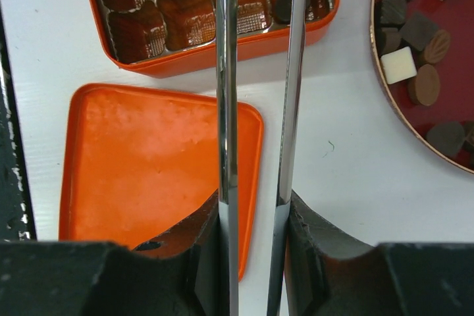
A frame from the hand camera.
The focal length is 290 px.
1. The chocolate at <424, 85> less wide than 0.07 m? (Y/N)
Y.
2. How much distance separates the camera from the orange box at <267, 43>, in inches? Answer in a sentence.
Relative to the camera, the orange box at <267, 43> sits at a depth of 9.2 in.
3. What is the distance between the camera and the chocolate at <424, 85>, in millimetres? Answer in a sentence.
The camera sees the chocolate at <424, 85> at a depth of 258 mm.
